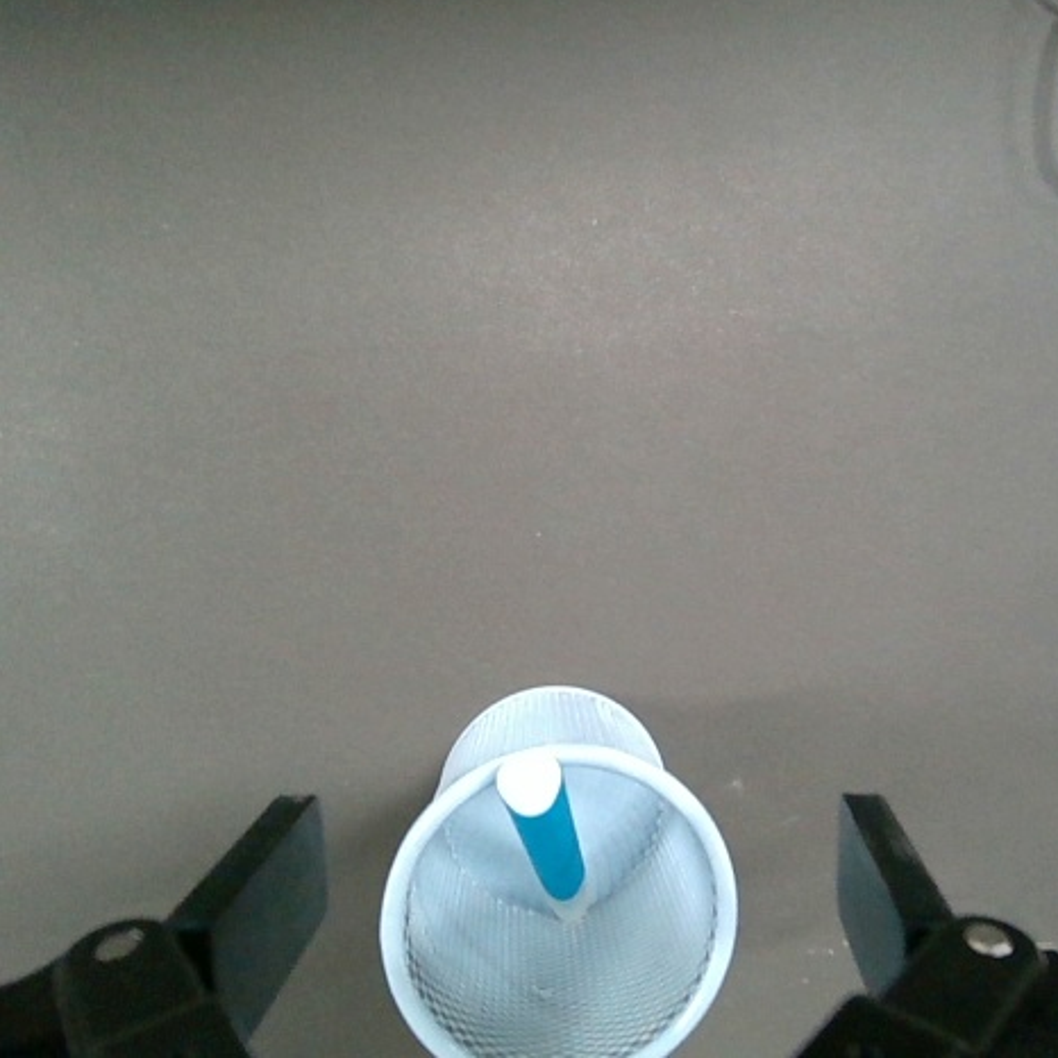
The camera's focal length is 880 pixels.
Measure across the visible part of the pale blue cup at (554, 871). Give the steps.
Actual span ≈ 8.6 cm
Edge pixels: (391, 871), (734, 871)
Span in the image = 734 − 391 = 343 px
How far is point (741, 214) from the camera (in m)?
0.326
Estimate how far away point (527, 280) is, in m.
0.315
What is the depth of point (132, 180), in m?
0.296
